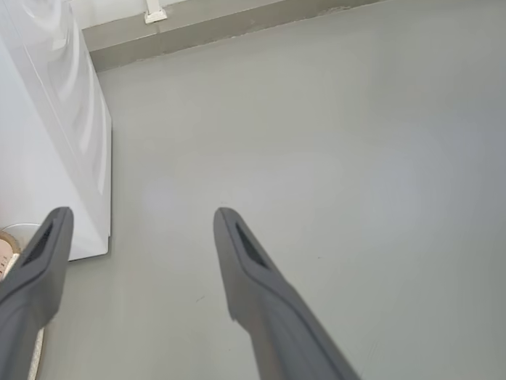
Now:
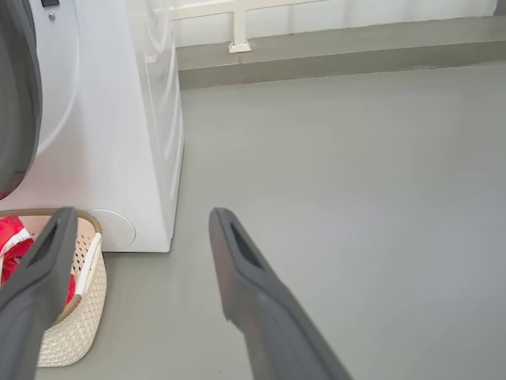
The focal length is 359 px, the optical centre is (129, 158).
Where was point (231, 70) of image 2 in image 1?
[150, 42]
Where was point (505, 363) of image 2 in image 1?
[462, 301]
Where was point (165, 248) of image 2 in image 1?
[102, 249]
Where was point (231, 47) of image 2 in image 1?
[146, 17]
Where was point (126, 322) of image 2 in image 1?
[69, 343]
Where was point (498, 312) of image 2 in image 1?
[446, 248]
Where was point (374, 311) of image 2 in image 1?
[325, 272]
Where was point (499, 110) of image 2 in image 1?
[413, 38]
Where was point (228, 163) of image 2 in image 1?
[160, 140]
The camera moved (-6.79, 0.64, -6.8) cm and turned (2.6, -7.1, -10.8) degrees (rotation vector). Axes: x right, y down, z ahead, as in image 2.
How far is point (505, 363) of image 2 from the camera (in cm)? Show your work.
Match in image 1: (462, 301)
Lens distortion: too large to triangulate
Depth by eye ≈ 41.6 cm
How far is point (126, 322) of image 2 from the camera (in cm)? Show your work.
Match in image 1: (69, 343)
Lens distortion: small
With the camera's turn undone = (69, 343) rotated by (-2.6, 7.1, 10.8) degrees = (78, 350)
Disparity in x = 78 - 126 = -48 px
Pixels from centre = 78 - 129 = -51 px
Depth = (focal length × move right - pixels from centre × move ahead) / disparity = (359 × (-6.79) - (-51) × (-6.8)) / (-48) = (-2437.61 - 346.8) / (-48) = -2784.41 / (-48) = 58.0 cm
